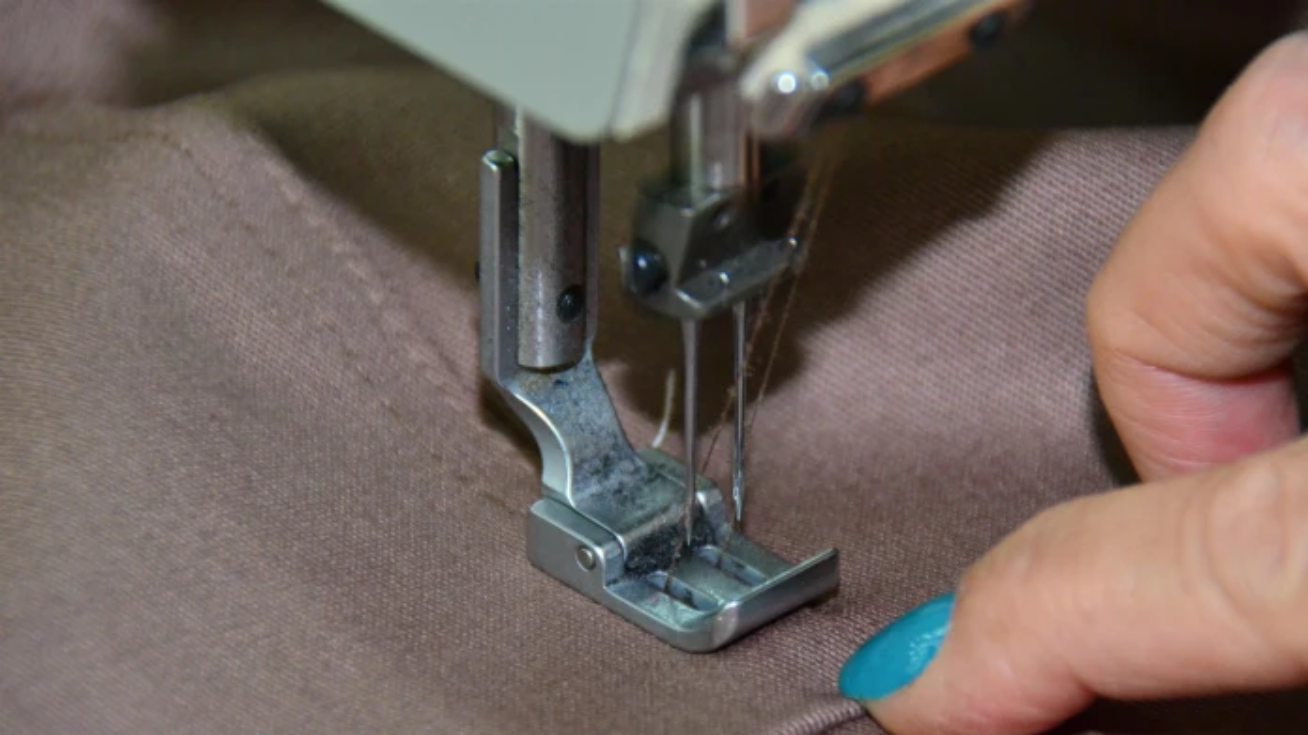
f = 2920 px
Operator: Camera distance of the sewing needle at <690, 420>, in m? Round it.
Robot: about 0.24 m
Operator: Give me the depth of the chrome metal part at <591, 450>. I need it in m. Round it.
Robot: about 0.26 m
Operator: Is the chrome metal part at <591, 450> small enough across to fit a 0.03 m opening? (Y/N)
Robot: Y
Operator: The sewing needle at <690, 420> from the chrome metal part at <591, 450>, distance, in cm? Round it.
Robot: about 2 cm
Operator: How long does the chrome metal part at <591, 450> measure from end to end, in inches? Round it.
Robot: about 2 in
